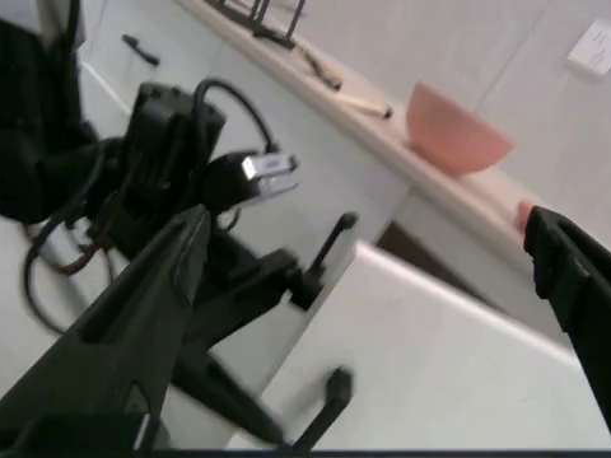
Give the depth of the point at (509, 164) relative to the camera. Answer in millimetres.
934 mm
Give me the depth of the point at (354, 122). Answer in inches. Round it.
19 in
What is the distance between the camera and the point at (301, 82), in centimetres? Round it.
55 cm
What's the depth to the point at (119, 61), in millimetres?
861 mm
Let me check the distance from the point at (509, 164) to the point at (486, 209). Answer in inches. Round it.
23 in
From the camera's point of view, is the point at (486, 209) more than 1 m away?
No
